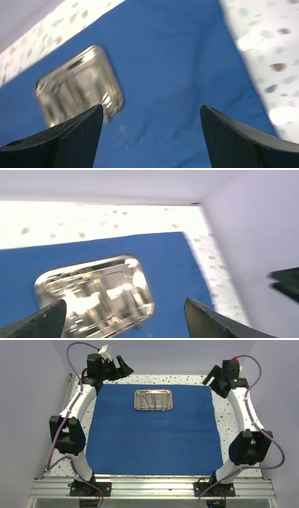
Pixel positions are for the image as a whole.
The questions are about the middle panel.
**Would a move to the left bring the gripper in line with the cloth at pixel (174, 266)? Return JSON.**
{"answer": false}

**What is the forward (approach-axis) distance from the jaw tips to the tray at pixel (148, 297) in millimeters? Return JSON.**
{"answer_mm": 187}

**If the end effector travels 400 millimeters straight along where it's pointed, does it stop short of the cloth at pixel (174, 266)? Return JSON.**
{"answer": false}

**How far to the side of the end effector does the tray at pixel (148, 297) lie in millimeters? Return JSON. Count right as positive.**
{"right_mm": 39}

